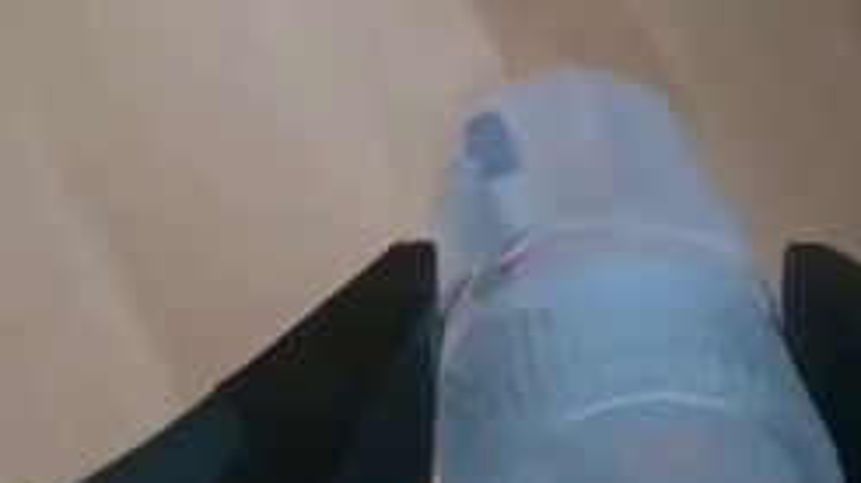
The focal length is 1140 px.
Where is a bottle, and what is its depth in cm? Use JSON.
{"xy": [635, 453], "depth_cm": 8.3}
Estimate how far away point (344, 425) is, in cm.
6.9
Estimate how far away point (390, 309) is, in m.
0.087
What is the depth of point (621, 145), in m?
0.118
